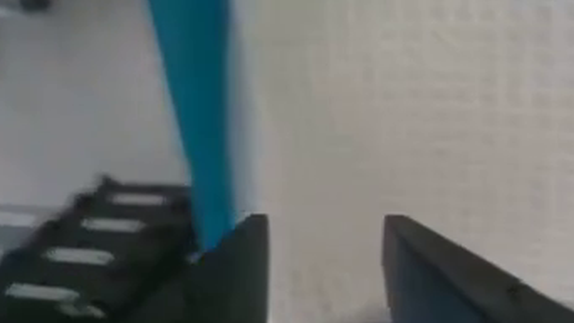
The grey waffle-weave towel seen at (524, 54) or the spot at pixel (502, 224): which one is nearer the camera? Reply in plain English.
Answer:
It's the grey waffle-weave towel seen at (524, 54).
The spot at pixel (544, 68) is how far from the camera in inches? Reply in plain English.
Answer:
The depth is 5.7 in.
Tell me how far into the scene the spot at pixel (480, 307) sits, measured from the camera. Give it in inches. Reply in plain English.
Answer:
Depth: 2.7 in.
distance the spot at pixel (31, 271) and the grey waffle-weave towel seen at (524, 54)
Give it in inches. Reply in plain English.
Answer:
I'd say 12.9 in.
Depth ordering question: the spot at pixel (217, 42) in front of the spot at pixel (14, 153) relative to the camera? Yes or no?
Answer:
yes
Given the spot at pixel (235, 164) and the spot at pixel (31, 271), return the one farther from the camera. Reply in plain English.
Answer:
The spot at pixel (31, 271) lies farther out.
How far would I have to move to get from the spot at pixel (217, 42) to the spot at pixel (502, 224) in a straight line in inches? Reply in plain English.
Answer:
I'd say 4.1 in.
